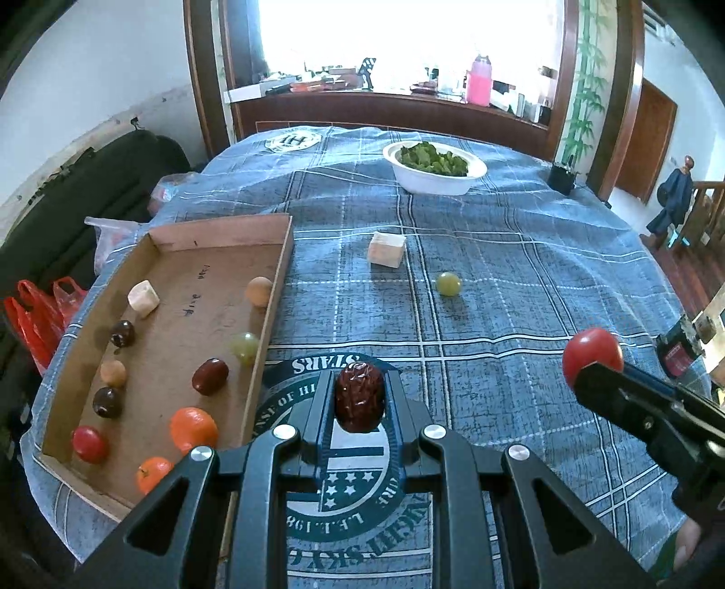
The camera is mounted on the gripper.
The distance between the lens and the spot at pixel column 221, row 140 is 1112 mm.
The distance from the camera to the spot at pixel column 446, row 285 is 237 mm.
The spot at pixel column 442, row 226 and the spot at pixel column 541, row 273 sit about 130 mm from each other.
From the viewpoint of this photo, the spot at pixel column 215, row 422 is 150 mm away.
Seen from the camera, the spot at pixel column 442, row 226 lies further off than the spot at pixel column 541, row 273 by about 50 mm.
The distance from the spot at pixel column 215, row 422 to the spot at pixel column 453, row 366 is 172 mm.
